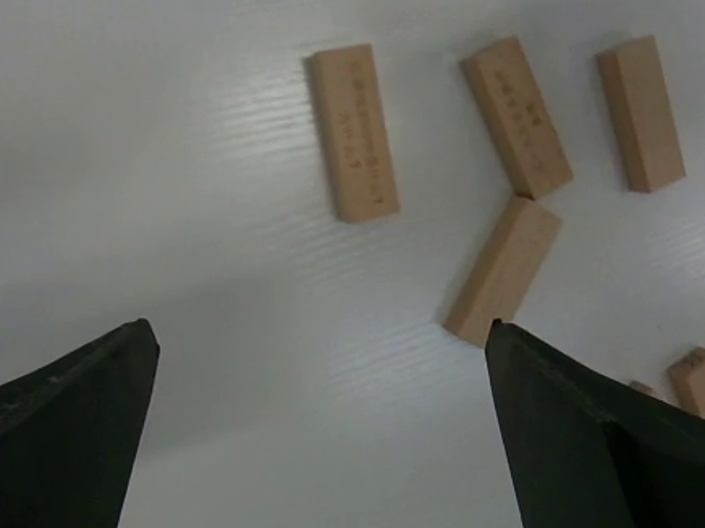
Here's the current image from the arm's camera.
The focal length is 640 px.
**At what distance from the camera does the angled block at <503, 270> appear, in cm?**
~30.5 cm.

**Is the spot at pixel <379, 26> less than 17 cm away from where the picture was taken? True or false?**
False.

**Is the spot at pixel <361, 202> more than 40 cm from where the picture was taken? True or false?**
False.

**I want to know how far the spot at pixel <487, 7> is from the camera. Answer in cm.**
~29.4 cm.

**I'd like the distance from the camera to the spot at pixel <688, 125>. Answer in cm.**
~33.9 cm.

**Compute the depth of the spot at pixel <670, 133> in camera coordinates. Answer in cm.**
~32.0 cm.

